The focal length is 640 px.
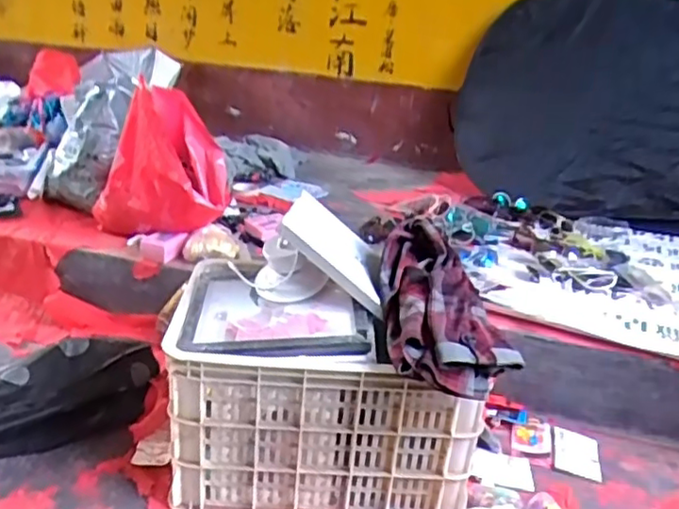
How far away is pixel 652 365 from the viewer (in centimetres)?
127.0

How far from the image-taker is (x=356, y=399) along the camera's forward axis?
96.2 centimetres

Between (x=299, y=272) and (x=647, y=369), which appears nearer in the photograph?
(x=299, y=272)

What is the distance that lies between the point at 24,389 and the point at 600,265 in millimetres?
1343

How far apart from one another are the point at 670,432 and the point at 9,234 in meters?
1.642

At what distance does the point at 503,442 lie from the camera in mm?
1275

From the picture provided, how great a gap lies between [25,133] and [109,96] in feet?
1.609

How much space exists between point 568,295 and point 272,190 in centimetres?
107.1

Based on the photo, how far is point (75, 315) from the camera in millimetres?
1619

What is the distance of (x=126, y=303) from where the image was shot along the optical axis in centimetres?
159.2

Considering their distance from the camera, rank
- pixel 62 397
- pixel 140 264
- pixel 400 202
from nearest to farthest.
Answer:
pixel 62 397 → pixel 140 264 → pixel 400 202

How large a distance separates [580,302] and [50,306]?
1.311 metres

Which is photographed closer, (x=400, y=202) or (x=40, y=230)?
(x=40, y=230)

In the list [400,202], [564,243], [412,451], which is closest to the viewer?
[412,451]

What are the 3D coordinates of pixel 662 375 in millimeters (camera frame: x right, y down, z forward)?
(645, 242, 1270)

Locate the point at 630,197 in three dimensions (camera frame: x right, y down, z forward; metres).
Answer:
(0.944, -0.185, 2.064)

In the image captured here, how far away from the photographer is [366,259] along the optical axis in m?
1.156

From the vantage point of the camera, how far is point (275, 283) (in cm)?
108.9

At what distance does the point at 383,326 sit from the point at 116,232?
96.6 centimetres

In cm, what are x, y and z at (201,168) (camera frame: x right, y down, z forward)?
(-34.6, -21.6, 159.3)

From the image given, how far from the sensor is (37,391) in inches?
45.64

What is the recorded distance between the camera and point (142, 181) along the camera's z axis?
1558 mm

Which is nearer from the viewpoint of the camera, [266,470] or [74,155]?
[266,470]
